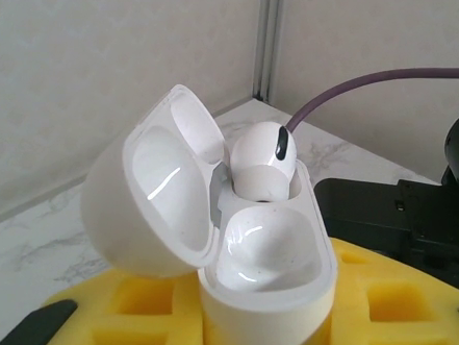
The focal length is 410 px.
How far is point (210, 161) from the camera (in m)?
0.089
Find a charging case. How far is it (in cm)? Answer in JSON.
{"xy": [132, 205], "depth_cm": 5.5}
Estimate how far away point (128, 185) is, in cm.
5.5
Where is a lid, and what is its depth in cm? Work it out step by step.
Location: (144, 174)
Edge pixels: (116, 139), (216, 249)
Size in pixels = √((216 − 116)² + (249 − 139)²) = 149 px
Physical size ≈ 2.3 cm
Depth = focal length × physical size / size in pixels = 410 × 2.3 / 149 = 6.3 cm
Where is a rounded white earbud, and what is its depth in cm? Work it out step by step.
Location: (263, 155)
Edge pixels: (230, 162), (295, 162)
Size in pixels = 295 − 230 = 65 px
Physical size ≈ 1.5 cm
Depth = focal length × physical size / size in pixels = 410 × 1.5 / 65 = 9.5 cm
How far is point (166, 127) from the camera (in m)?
0.079
